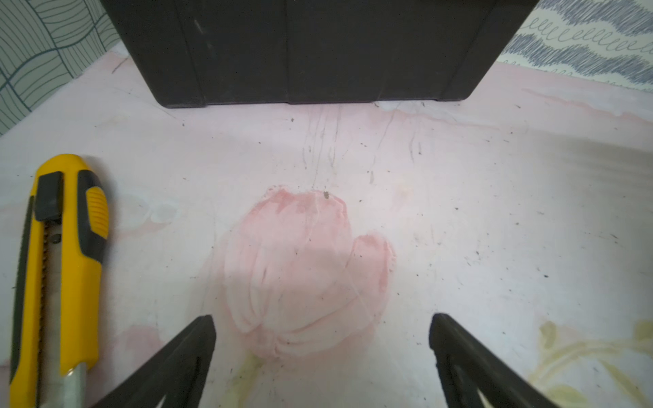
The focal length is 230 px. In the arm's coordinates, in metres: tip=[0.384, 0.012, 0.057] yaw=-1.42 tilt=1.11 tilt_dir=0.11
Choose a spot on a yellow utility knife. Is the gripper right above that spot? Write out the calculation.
Yellow utility knife: at (60, 268)
Where the gripper would land: (316, 342)
Error right in the image ≈ -0.140 m
Error up in the image ≈ 0.029 m
Image right, in the arm's axes = (cos(yaw), sin(yaw)) = (cos(-1.42), sin(-1.42)) = (0.150, -0.989)
Image up, in the arm's axes = (-sin(yaw), cos(yaw)) = (0.989, 0.150)
Move = error right × image right + error up × image up = -0.140 × (0.150, -0.989) + 0.029 × (0.989, 0.150) = (0.008, 0.143) m
Goal = tip + move = (0.384, 0.012) + (0.008, 0.143) = (0.392, 0.155) m
Distance to move = √(0.008² + 0.143²) = 0.143 m
Lined up (within 0.02 m)? 0.143 ≥ 0.02, so no
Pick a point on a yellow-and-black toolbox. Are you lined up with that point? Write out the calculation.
Yellow-and-black toolbox: at (318, 53)
Where the gripper would land: (316, 342)
Error right in the image ≈ -0.005 m
Error up in the image ≈ 0.184 m
Image right, in the arm's axes = (cos(yaw), sin(yaw)) = (cos(-1.42), sin(-1.42)) = (0.150, -0.989)
Image up, in the arm's axes = (-sin(yaw), cos(yaw)) = (0.989, 0.150)
Move = error right × image right + error up × image up = -0.005 × (0.150, -0.989) + 0.184 × (0.989, 0.150) = (0.181, 0.033) m
Goal = tip + move = (0.384, 0.012) + (0.181, 0.033) = (0.565, 0.045) m
Distance to move = √(0.181² + 0.033²) = 0.184 m
Lined up (within 0.02 m)? 0.184 ≥ 0.02, so no
